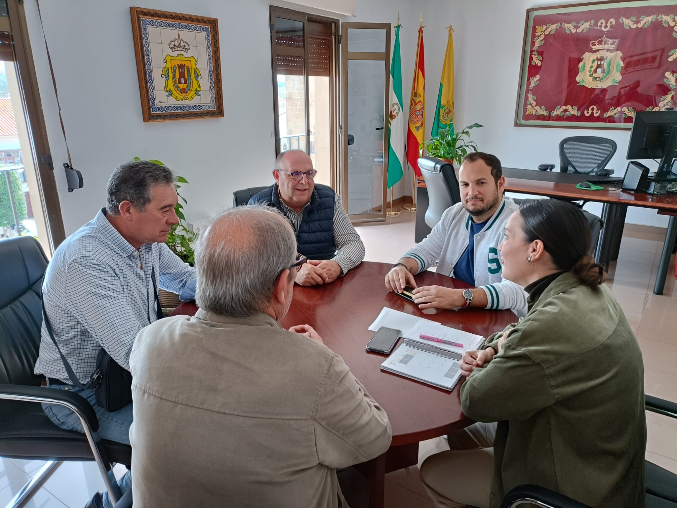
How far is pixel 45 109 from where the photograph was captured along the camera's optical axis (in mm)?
2678

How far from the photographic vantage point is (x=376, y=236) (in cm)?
502

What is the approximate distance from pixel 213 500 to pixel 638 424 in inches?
38.4

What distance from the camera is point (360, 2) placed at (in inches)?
200

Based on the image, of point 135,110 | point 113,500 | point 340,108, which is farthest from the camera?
point 340,108

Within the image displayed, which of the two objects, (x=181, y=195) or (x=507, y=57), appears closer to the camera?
(x=181, y=195)

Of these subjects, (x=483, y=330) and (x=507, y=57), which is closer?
(x=483, y=330)

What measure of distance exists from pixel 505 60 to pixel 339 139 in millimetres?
2241

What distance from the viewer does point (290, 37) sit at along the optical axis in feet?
14.4

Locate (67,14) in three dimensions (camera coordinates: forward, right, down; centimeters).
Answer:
(272, -159, -140)

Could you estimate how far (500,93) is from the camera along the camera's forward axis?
5.64 metres

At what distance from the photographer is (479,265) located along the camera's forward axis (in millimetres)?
2012

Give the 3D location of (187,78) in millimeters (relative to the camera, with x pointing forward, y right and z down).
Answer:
(3471, -1129, -1310)

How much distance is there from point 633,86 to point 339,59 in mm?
3133

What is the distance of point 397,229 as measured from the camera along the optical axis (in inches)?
209

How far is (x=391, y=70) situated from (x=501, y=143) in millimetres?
1631

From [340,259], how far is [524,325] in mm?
1058

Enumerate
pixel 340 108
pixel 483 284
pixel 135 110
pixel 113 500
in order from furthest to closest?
pixel 340 108
pixel 135 110
pixel 483 284
pixel 113 500

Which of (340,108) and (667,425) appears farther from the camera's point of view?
(340,108)

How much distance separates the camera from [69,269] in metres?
1.37

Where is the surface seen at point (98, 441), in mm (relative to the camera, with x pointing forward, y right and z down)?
(1346, -696, 543)

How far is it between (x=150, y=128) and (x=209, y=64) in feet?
2.39

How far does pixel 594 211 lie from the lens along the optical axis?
545 centimetres
